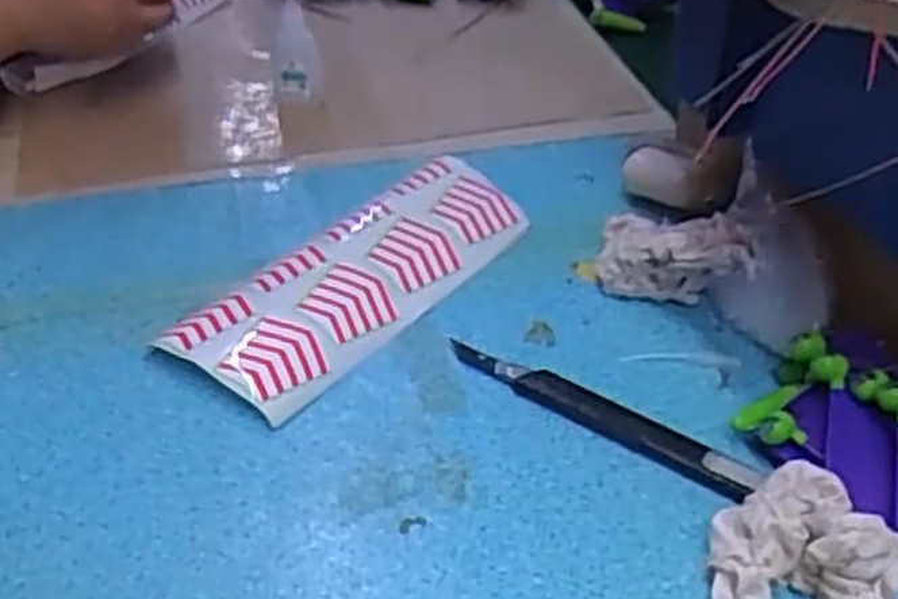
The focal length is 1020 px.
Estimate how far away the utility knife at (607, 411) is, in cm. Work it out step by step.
Edge pixels: (453, 341), (753, 490)
True size parallel to the image plane ≈ 14.9 cm
Size in pixels = √((753 − 453)² + (490 − 341)²) = 335 px
Depth = focal length × true size ÷ size in pixels = 1020 × 14.9 ÷ 335 = 45.4 cm
